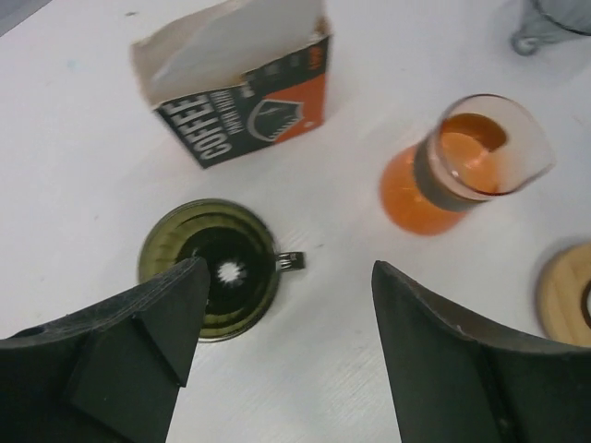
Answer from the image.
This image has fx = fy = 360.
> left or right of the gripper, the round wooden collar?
right
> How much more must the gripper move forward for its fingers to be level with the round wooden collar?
approx. 8.7 cm
